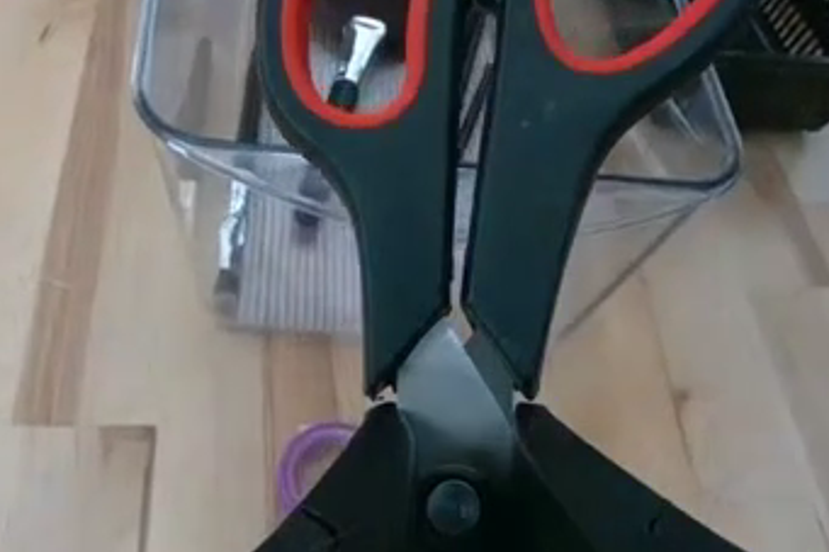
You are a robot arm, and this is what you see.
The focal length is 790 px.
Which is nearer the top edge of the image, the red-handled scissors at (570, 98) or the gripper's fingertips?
The red-handled scissors at (570, 98).
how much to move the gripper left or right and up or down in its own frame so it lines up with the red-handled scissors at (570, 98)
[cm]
Right by 1.5 cm, up by 4.5 cm.
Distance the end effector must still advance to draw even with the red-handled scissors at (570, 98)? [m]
0.014 m.
